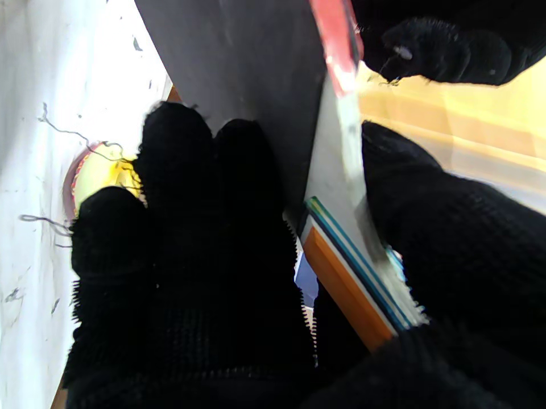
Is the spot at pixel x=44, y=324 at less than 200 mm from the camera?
No
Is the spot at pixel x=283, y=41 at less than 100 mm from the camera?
Yes
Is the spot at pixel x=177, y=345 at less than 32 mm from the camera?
No
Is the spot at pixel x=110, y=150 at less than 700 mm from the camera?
Yes
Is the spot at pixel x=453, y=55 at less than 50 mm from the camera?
No
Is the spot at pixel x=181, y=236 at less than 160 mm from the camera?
Yes
